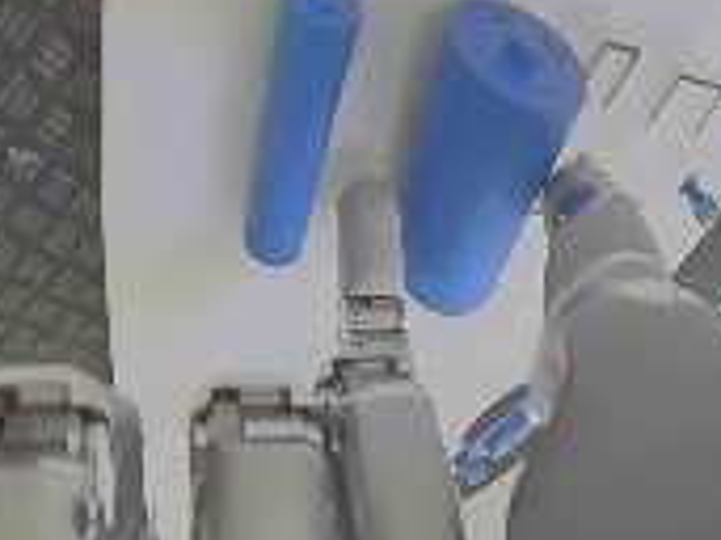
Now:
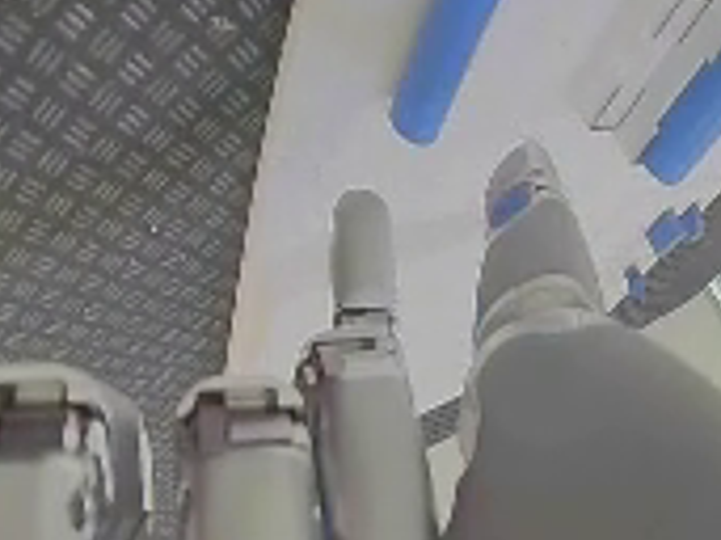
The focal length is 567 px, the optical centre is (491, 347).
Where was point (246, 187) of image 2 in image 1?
[113, 323]
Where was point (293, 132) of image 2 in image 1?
[148, 263]
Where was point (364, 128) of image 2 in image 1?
[236, 248]
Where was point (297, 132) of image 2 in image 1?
[154, 262]
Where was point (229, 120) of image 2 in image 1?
[75, 255]
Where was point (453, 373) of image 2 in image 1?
hidden
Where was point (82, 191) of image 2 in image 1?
out of view
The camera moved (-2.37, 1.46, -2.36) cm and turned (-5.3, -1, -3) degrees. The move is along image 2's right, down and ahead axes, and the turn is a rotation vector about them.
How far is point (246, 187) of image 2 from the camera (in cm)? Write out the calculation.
In image 1: (113, 323)
Lens distortion: too large to triangulate
Depth by eye ≈ 14.9 cm
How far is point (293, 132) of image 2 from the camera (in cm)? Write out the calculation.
In image 1: (148, 263)
Lens distortion: too large to triangulate
Depth by eye ≈ 14.0 cm
